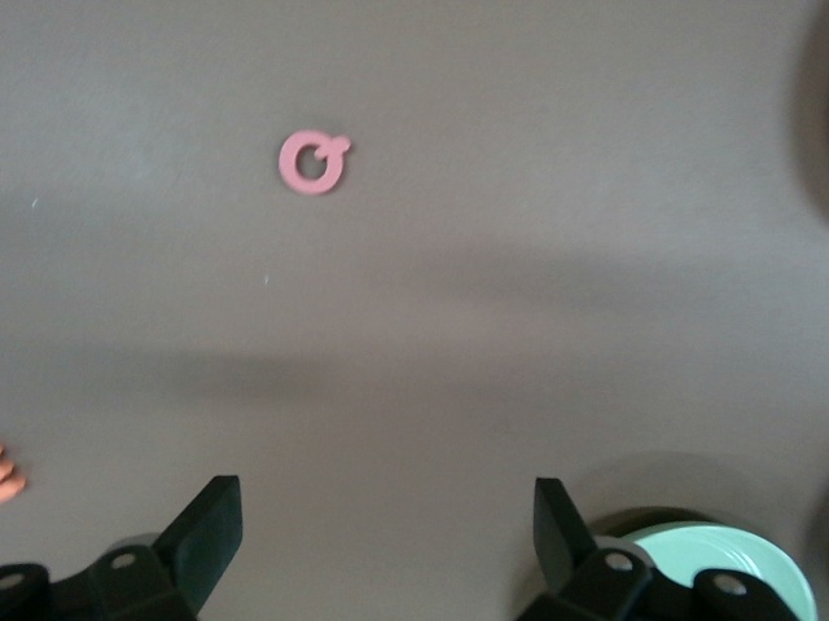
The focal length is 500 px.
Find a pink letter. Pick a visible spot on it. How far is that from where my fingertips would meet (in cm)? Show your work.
Where the fingertips would meet: at (387, 505), depth ≈ 16.4 cm
Pink letter: at (332, 149), depth ≈ 26.5 cm
Ahead = object depth − fingertip depth = 26.5 − 16.4 = 10.1 cm
Right of the fingertips ≈ -3.5 cm
Down from the fingertips ≈ -15.0 cm
Straight-line distance = √(ahead² + right² + down²) = √(10.1² + (-3.5)² + (-15.0)²) = 18.4 cm
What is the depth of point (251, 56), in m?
0.259
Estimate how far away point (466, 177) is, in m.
0.283
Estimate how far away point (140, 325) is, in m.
0.284
